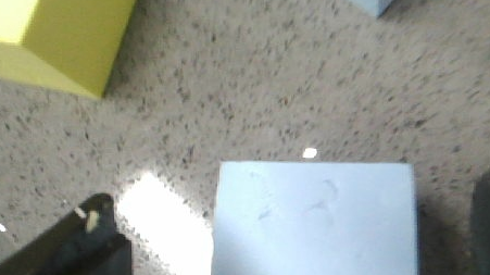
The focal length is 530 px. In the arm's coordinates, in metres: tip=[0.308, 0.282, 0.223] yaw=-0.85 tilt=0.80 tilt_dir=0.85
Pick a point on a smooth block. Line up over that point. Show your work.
Smooth block: at (315, 259)
Spot straight below the gripper: (316, 251)
Gap right in the picture ~ 0.000 m
Gap up in the picture ~ -0.001 m
Picture right, in the arm's axes = (cos(yaw), sin(yaw)) = (cos(-0.85), sin(-0.85)) = (0.660, -0.751)
Picture up, in the arm's axes = (-sin(yaw), cos(yaw)) = (0.751, 0.660)
Move = gap right * picture right + gap up * picture up = 0.000 * (0.660, -0.751) + (-0.001) * (0.751, 0.660) = (-0.001, -0.001) m
New position = tip + move = (0.308, 0.282) + (-0.001, -0.001) = (0.307, 0.281) m
Distance to move = sqrt((-0.001)**2 + (-0.001)**2) = 0.001 m
Lined up before the move (within 0.02 m)? 0.001 < 0.02, so yes
